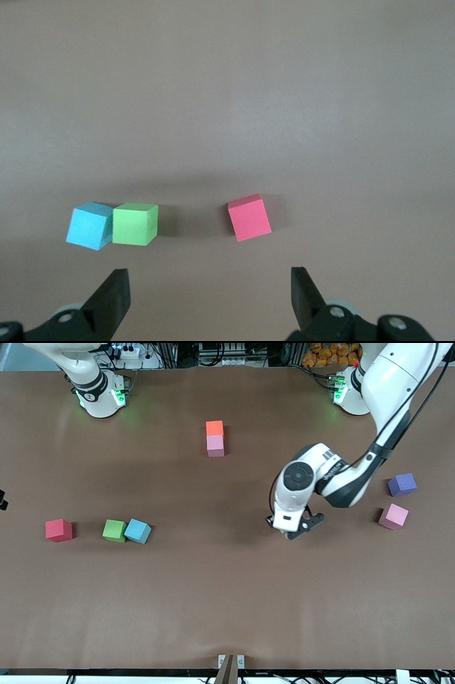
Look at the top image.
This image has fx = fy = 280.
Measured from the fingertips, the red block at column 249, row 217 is 30.3 cm away.
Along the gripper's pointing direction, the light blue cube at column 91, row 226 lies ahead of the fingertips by 30.1 cm.
